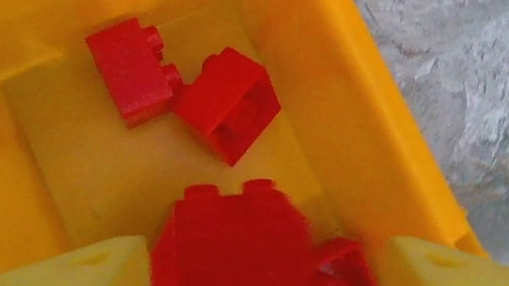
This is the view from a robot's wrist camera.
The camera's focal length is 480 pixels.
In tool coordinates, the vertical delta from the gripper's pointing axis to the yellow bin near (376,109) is 0.8 cm up.
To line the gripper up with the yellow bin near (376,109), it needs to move 3.1 cm to the right.
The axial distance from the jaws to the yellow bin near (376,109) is 4.9 cm.
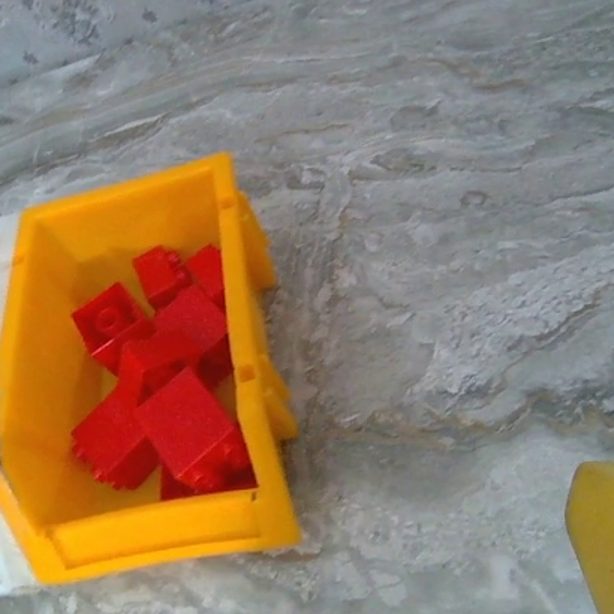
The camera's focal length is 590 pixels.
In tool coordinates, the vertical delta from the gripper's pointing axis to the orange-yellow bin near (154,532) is 13.1 cm down.
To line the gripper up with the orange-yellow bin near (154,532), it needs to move 5.1 cm to the left.
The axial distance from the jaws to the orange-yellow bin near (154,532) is 10.7 cm.
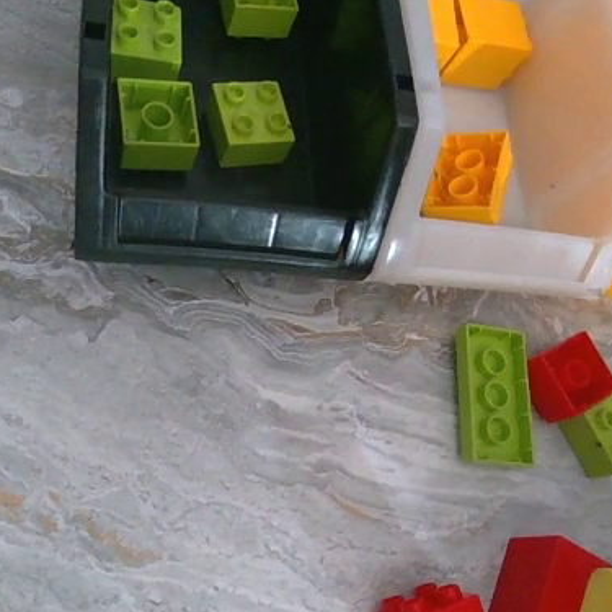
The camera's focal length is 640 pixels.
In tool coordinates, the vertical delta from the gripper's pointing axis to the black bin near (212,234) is 1.1 cm up.
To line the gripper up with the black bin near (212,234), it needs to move 1.9 cm to the left.
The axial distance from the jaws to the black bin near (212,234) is 17.5 cm.
